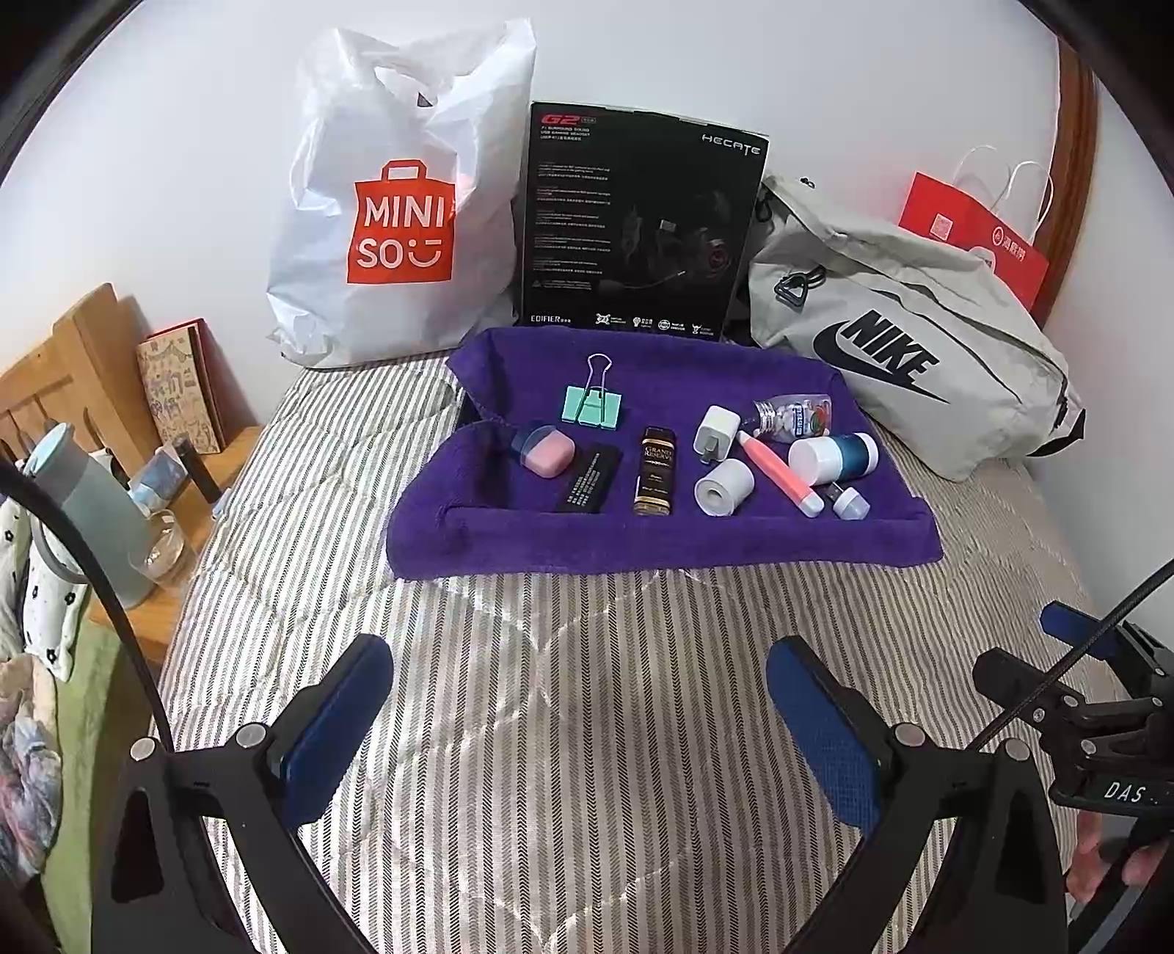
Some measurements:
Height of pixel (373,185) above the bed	178 mm.
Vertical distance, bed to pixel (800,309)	75 mm.
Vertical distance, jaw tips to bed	101 mm.
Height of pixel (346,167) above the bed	197 mm.
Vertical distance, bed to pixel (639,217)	132 mm.
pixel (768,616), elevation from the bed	0 mm.
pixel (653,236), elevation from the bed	115 mm.
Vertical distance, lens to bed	224 mm.
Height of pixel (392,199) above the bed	164 mm.
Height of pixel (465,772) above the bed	0 mm.
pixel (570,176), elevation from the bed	167 mm.
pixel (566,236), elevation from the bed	108 mm.
